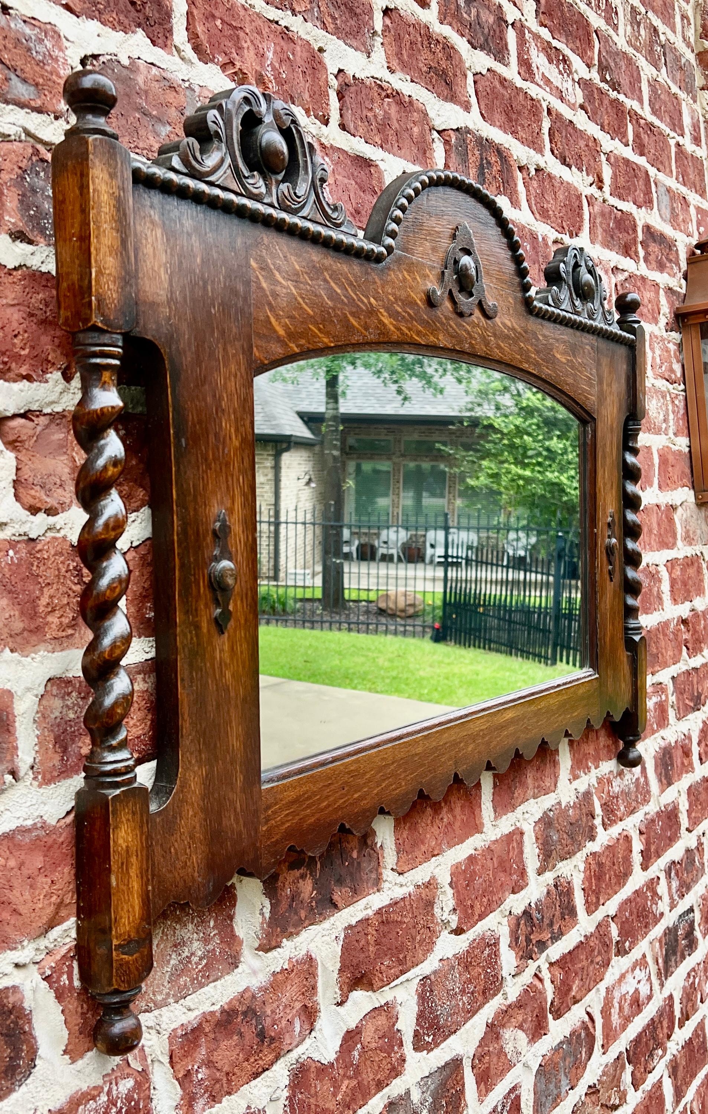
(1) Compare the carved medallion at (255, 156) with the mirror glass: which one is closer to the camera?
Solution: carved medallion
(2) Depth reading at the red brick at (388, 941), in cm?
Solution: 97
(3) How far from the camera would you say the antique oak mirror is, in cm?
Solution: 93
